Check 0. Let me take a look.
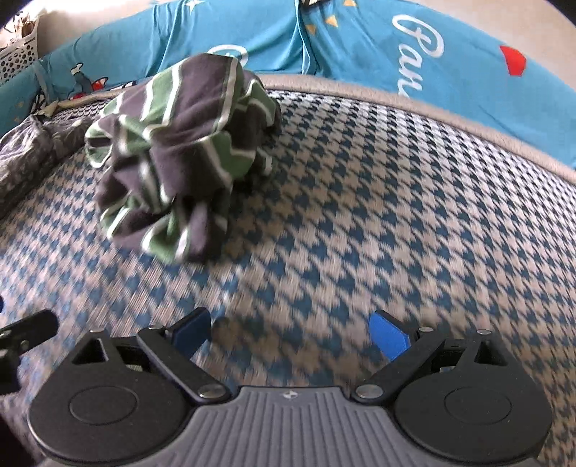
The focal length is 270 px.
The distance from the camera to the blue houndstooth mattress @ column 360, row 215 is 193 millimetres.
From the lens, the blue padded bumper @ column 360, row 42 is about 289 millimetres away.
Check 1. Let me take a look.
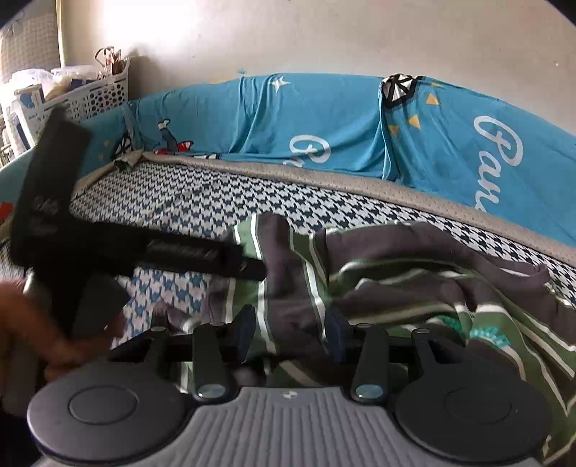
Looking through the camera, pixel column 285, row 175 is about 418 millimetres away.
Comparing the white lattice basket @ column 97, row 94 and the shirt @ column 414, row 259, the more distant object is the white lattice basket.
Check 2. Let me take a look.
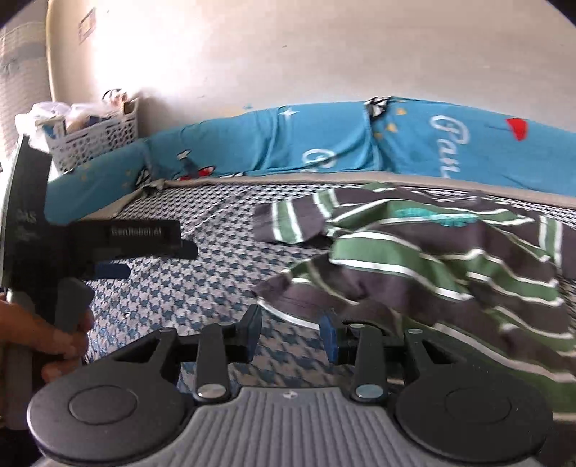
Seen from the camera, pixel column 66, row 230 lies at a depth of 126 millimetres.
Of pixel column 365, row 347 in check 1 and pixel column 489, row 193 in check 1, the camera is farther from pixel column 489, row 193 in check 1.
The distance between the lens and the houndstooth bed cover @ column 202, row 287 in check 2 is 321 millimetres.
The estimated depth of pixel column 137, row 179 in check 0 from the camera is 158 millimetres.
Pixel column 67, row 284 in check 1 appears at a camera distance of 101 millimetres.
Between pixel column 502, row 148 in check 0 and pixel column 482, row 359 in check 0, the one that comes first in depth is pixel column 482, row 359 in check 0.
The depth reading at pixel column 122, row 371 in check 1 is 56 millimetres.
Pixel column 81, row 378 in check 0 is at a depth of 49 millimetres.
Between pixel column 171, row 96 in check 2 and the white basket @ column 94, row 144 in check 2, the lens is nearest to the white basket @ column 94, row 144 in check 2.
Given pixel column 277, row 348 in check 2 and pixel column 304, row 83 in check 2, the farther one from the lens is pixel column 304, row 83 in check 2.
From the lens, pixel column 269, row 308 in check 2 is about 263 millimetres away.
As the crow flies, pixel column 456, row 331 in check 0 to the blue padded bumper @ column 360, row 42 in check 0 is 377 millimetres.
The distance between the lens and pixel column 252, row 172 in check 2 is 631 millimetres.
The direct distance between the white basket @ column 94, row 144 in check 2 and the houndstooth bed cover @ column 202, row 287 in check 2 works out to 714 millimetres.
